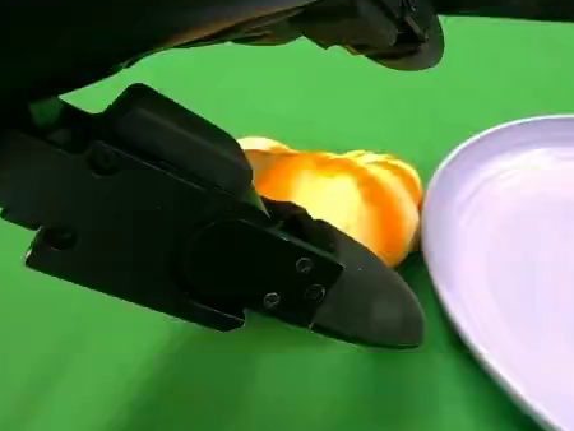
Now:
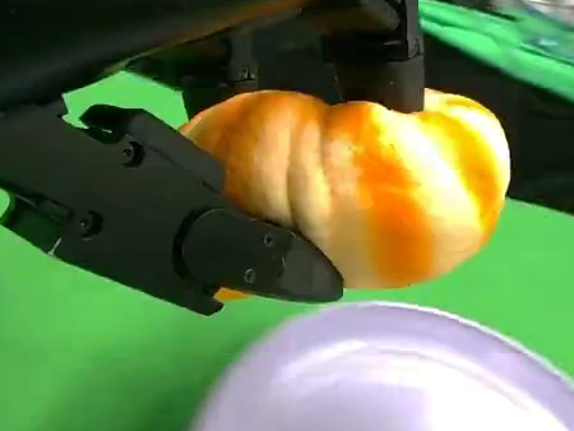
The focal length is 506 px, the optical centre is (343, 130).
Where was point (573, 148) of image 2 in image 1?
out of view
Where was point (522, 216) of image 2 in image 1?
out of view
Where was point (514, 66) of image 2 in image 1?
out of view
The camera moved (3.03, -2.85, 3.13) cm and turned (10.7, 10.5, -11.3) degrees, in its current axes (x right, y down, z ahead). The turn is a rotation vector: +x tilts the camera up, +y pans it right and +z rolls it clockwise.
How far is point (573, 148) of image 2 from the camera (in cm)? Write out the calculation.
In image 1: out of view, so can't triangulate
Depth: about 78.9 cm
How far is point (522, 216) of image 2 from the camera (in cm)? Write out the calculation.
In image 1: out of view, so can't triangulate
Depth: about 46.1 cm
